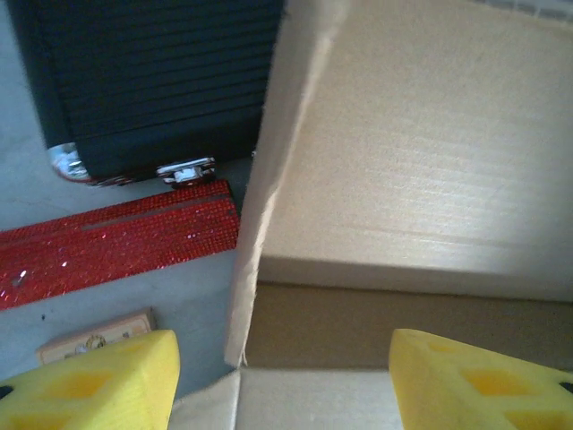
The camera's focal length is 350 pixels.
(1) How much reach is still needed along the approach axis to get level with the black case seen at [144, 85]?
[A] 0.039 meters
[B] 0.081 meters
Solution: [B]
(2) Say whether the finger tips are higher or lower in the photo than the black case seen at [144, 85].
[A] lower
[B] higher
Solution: [A]
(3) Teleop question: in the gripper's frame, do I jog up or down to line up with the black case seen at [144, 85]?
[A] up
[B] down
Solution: [A]
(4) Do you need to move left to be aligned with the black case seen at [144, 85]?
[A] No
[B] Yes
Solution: [B]
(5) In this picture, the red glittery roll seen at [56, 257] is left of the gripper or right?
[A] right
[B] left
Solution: [B]
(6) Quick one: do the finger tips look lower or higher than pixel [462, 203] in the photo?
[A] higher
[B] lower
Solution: [B]
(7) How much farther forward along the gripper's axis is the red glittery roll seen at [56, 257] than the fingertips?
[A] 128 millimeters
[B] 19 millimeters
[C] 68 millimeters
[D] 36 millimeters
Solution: [C]
